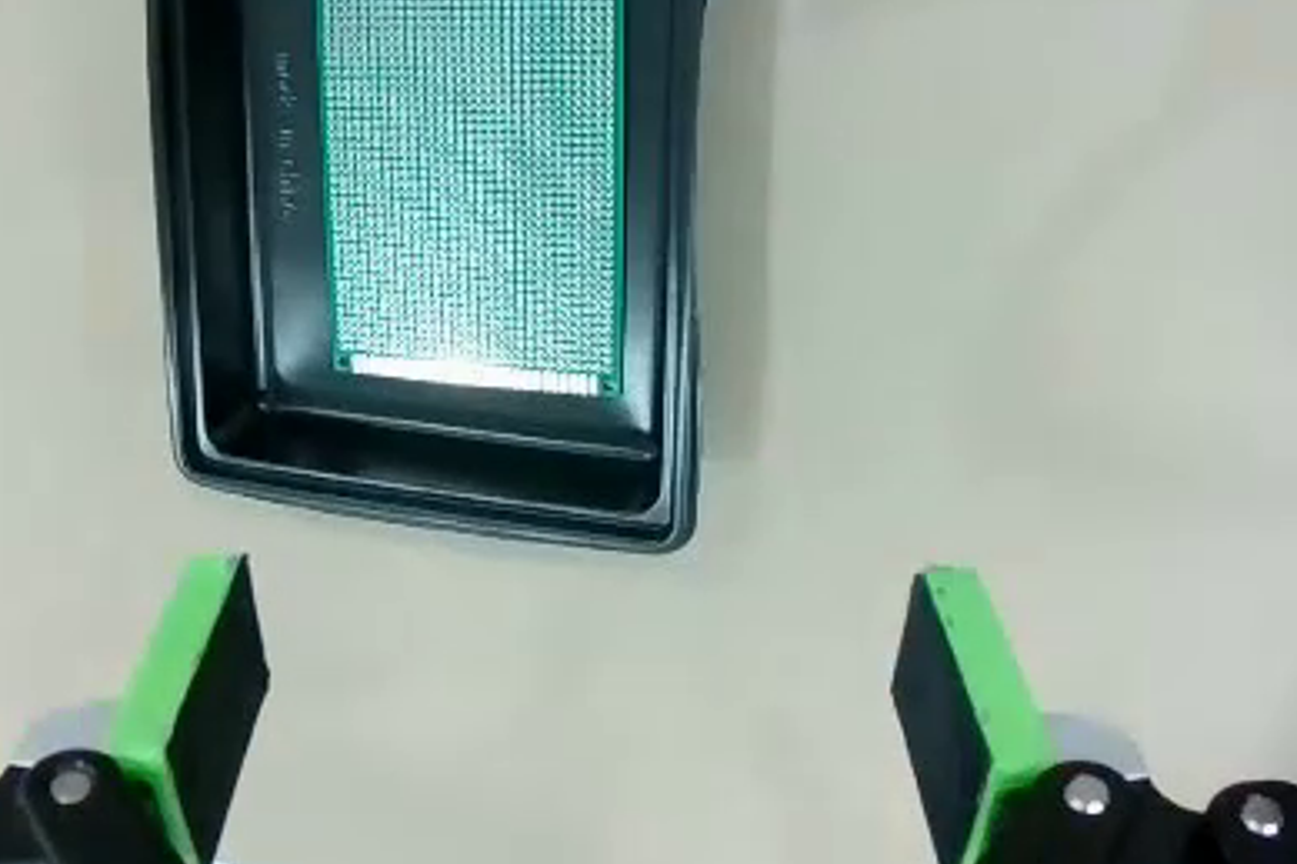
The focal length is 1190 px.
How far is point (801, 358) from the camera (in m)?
0.288
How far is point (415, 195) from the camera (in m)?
0.302
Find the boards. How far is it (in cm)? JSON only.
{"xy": [471, 151], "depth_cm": 29.5}
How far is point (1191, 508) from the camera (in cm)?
27.1
